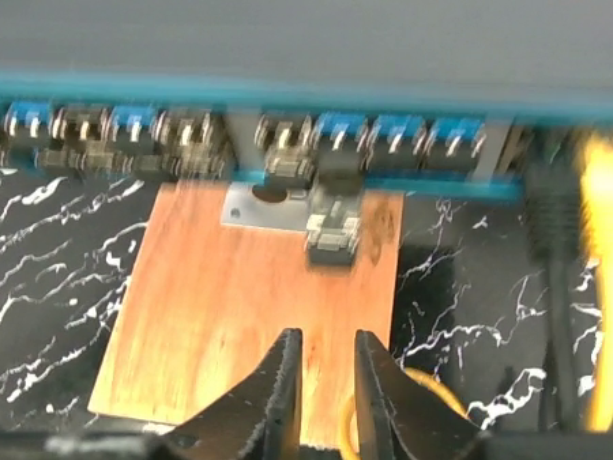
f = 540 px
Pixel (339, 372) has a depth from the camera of 406mm.
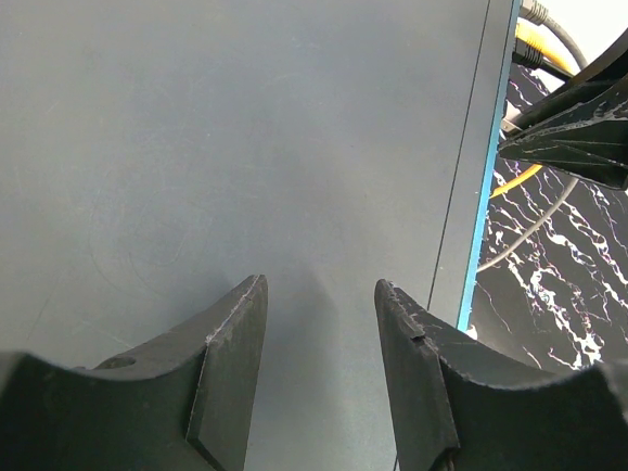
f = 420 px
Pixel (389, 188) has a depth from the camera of 207mm.
